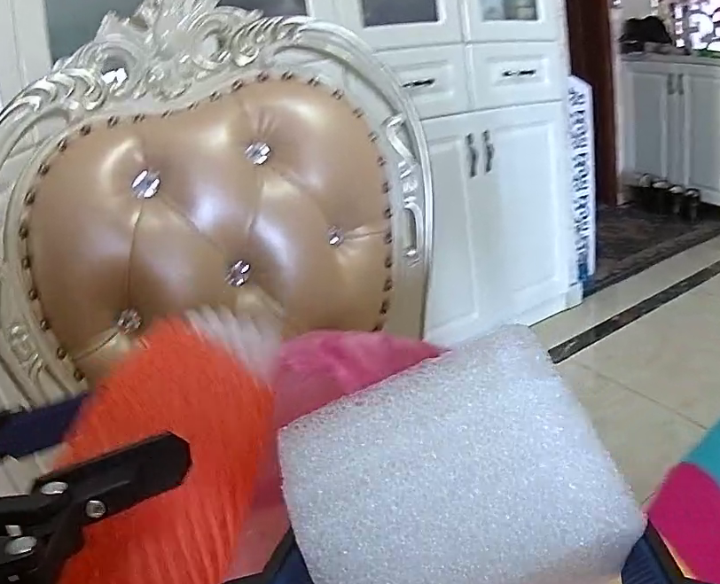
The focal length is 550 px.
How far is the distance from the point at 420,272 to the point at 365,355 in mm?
410

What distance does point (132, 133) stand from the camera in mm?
519

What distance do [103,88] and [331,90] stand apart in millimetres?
264

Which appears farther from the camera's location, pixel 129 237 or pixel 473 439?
pixel 129 237

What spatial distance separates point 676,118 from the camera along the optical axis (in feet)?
8.572

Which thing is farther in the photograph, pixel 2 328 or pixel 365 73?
pixel 365 73

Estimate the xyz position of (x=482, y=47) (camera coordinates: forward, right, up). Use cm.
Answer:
(148.0, 32.3, 73.6)

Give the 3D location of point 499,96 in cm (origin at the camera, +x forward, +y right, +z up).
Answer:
(155.5, 39.3, 60.8)

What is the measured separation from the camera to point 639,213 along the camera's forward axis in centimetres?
285.5

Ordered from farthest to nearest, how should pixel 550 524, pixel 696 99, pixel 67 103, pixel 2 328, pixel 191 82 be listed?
pixel 696 99
pixel 191 82
pixel 67 103
pixel 2 328
pixel 550 524

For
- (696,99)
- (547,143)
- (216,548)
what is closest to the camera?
(216,548)

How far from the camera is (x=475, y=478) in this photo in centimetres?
9.0

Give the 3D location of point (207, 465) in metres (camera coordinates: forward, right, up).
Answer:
(0.179, -0.055, -0.058)

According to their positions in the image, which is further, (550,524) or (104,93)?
(104,93)

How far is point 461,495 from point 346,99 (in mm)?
605

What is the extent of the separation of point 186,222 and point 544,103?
4.793ft

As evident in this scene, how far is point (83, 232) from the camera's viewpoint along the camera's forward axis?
481 mm

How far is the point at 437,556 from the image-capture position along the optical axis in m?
0.083

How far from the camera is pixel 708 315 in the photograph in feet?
5.803

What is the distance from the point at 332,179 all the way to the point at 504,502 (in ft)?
1.794

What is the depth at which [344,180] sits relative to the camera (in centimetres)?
61.5

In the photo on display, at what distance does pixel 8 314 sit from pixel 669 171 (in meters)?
3.221

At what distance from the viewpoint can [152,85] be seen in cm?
54.5
